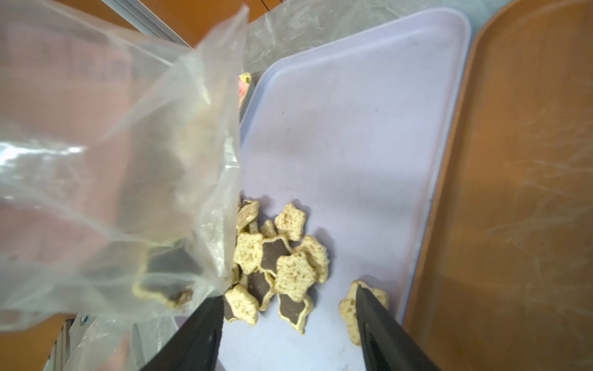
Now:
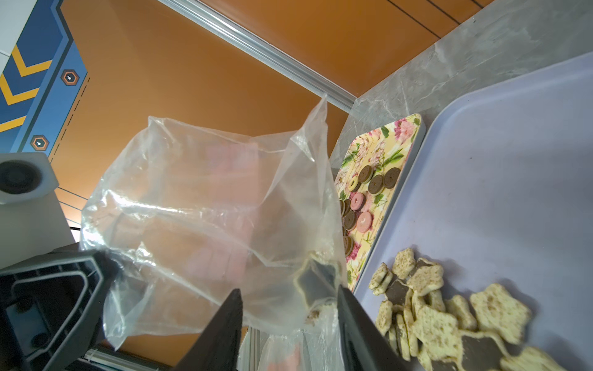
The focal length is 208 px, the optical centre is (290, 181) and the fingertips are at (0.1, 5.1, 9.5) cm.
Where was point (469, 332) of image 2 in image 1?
[268, 239]
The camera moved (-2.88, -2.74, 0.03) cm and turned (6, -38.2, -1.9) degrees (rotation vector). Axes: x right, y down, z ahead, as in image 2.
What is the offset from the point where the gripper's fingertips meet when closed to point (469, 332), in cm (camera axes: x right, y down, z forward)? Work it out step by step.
In image 1: (268, 239)
Lens distortion: small, but non-square pixels can throw off triangulation
Depth ≈ 13.4 cm
Right of the camera ≈ 11.6 cm
Down from the camera ≈ 9.1 cm
From the fingertips = (right, down, depth) - fingertips = (11.6, 9.1, 13.4) - (0.1, 5.1, 9.5) = (11.5, 4.0, 3.9) cm
Between the fingers? no
